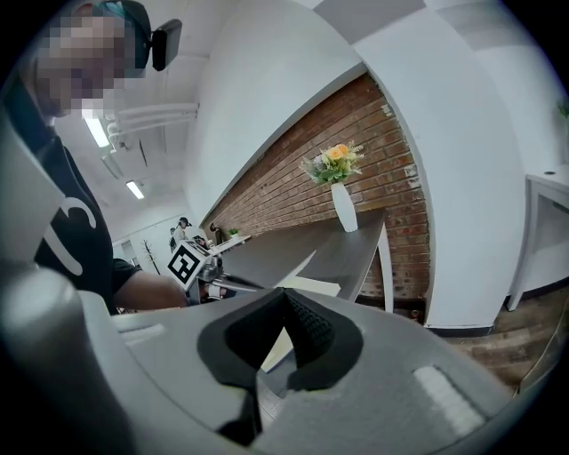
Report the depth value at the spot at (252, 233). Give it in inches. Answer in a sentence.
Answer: The spot at (252, 233) sits 69.8 in from the camera.
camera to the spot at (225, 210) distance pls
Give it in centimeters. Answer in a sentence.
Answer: Along the camera's viewing axis, the spot at (225, 210) is 221.2 cm out.
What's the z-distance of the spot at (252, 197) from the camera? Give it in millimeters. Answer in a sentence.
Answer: The distance between the lens and the spot at (252, 197) is 1461 mm.
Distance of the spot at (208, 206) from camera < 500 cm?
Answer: yep
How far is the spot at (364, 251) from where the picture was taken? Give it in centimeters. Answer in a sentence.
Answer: The spot at (364, 251) appears at a camera distance of 35.5 cm.
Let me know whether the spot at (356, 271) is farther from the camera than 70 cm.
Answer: nope
